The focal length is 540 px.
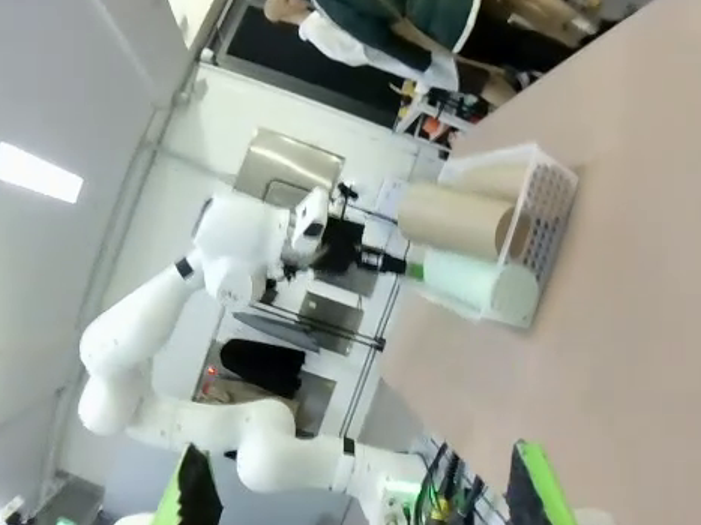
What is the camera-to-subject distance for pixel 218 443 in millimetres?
1001

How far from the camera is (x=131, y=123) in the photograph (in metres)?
3.704

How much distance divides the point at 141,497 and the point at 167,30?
3506 millimetres

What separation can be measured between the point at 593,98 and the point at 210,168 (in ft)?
13.341

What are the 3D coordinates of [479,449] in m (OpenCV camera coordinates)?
(0.153, 0.220, 0.607)

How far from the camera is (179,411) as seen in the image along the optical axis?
99.2 centimetres

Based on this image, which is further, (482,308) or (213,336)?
(213,336)

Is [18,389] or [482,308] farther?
[18,389]

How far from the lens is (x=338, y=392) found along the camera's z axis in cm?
434.8

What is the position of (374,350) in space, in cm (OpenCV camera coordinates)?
(19.5, 71.3, 439.7)

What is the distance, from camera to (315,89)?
451.2 centimetres

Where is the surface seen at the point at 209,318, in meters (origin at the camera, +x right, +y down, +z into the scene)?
(-1.134, 0.447, 4.270)

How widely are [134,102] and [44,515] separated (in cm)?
312.7

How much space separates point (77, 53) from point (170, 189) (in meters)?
1.887

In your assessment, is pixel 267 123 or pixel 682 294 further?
pixel 267 123

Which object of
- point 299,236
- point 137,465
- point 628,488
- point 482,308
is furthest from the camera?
point 137,465

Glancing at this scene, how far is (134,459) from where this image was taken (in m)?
3.745

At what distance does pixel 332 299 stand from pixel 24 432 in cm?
261.2

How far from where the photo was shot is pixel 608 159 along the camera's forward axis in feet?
1.781

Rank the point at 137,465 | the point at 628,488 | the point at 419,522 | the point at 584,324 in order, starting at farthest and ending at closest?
the point at 137,465 → the point at 419,522 → the point at 584,324 → the point at 628,488

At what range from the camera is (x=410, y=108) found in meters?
3.344

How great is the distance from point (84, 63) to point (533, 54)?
2311 millimetres

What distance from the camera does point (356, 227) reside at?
2.578 ft
